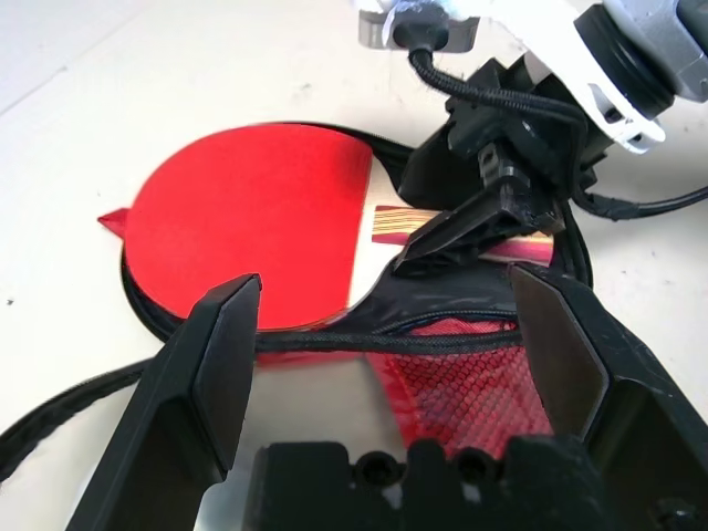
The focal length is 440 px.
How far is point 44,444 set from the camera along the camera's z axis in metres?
0.22

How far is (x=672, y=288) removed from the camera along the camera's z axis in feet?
0.79

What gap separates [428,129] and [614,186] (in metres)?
0.13

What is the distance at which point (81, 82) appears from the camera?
14.26 inches

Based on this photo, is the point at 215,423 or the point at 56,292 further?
the point at 56,292

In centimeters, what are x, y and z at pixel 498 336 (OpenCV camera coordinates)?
(7.1, 3.4, 21.5)

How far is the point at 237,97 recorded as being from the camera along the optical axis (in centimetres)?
34.4

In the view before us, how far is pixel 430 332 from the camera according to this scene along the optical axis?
220 mm

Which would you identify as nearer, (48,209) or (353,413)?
(353,413)

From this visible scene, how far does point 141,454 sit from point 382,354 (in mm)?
154

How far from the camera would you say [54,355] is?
24.0 cm

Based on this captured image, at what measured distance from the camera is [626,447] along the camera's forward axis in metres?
0.07

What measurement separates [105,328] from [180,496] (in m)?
0.20

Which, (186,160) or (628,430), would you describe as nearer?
(628,430)

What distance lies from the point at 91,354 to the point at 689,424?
0.862ft

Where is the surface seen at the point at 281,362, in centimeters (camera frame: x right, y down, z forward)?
(-3.6, 4.7, 21.8)

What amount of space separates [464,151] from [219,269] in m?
0.14

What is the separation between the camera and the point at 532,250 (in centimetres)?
23.2

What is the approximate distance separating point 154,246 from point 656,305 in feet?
0.92

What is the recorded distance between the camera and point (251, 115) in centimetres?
33.2

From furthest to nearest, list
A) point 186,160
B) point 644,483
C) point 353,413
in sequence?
1. point 186,160
2. point 353,413
3. point 644,483

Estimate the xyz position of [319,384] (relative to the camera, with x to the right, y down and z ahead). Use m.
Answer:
(-0.017, 0.056, 0.212)

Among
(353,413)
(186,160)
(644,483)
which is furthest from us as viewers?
(186,160)
